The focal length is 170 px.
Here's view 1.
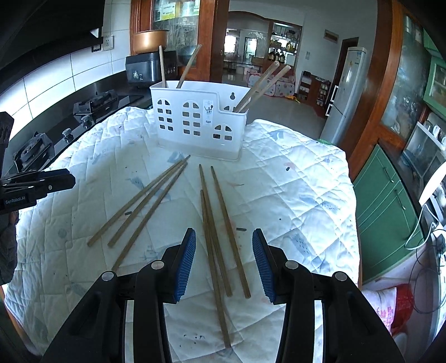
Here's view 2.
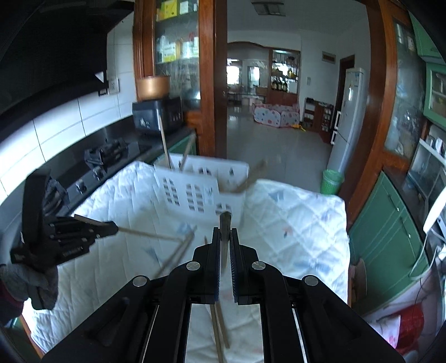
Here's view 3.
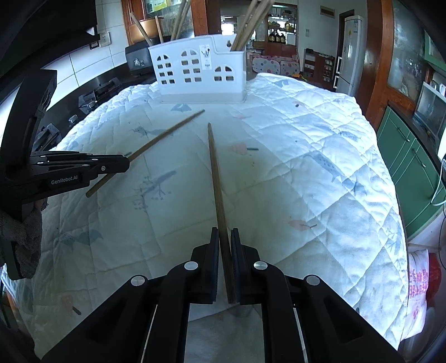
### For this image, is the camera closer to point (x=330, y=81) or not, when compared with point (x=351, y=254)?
no

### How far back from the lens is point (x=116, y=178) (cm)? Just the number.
19.5

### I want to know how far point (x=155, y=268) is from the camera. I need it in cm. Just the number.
12.3

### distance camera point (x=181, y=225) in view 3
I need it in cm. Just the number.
14.8

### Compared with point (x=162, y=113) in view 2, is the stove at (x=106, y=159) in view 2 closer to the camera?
yes

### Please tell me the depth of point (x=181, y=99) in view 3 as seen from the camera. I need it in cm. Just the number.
32.3

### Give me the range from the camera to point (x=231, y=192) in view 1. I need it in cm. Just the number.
29.2

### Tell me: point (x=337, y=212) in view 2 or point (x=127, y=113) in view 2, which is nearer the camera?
point (x=337, y=212) in view 2

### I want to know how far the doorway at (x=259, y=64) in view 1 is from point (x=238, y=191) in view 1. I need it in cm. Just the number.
498.7

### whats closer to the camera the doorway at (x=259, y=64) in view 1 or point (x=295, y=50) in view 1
point (x=295, y=50) in view 1

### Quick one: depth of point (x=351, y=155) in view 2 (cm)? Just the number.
145.6

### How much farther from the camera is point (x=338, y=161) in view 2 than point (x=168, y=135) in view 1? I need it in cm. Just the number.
128.4

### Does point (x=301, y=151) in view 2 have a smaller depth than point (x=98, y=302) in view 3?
no

